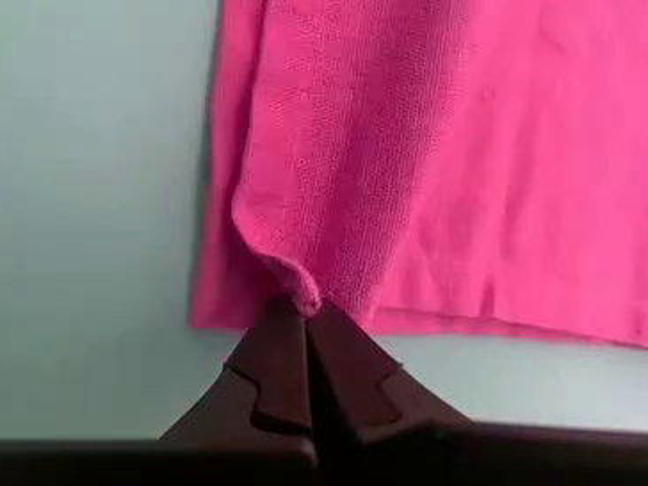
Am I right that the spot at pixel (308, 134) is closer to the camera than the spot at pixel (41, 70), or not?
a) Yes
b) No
b) No
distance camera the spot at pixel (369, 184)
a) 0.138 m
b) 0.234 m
a) 0.138 m
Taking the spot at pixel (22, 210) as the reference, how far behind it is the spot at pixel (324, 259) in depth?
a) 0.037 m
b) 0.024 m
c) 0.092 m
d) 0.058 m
a) 0.037 m
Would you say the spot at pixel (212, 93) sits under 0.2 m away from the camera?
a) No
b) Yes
b) Yes
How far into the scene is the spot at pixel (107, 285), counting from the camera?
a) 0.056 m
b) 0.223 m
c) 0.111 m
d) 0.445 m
c) 0.111 m
